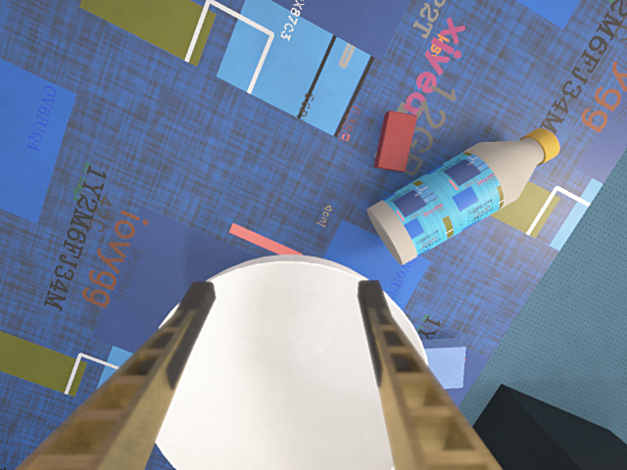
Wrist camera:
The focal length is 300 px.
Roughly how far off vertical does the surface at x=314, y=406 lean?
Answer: Roughly 39 degrees.
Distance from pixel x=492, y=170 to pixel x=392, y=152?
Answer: Roughly 8 cm.
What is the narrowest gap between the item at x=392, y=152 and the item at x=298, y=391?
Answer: Roughly 10 cm.
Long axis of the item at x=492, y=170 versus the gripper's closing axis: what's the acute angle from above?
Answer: Roughly 31 degrees.
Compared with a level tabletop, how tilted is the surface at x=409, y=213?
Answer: Roughly 29 degrees.
